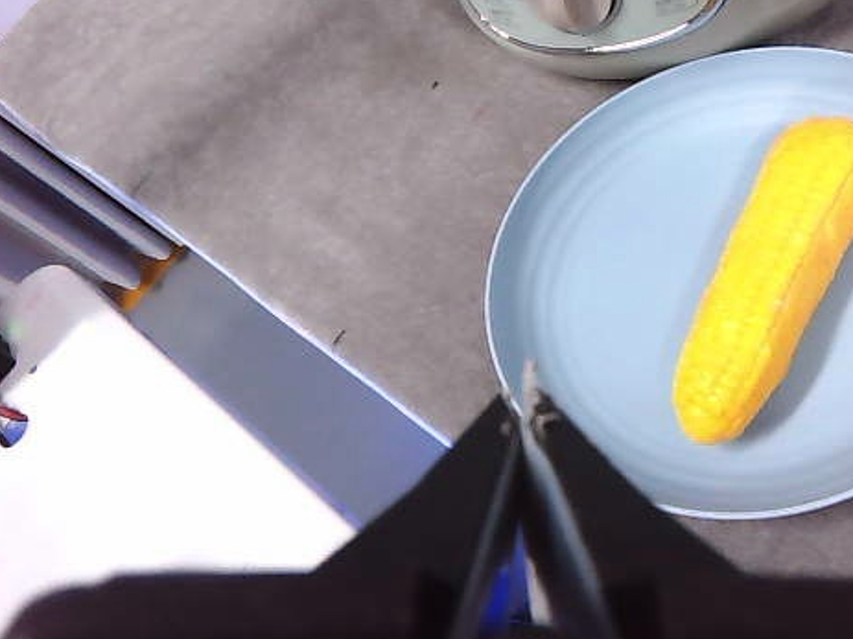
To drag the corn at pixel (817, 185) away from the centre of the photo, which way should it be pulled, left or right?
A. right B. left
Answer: A
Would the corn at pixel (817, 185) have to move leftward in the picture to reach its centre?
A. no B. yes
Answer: B
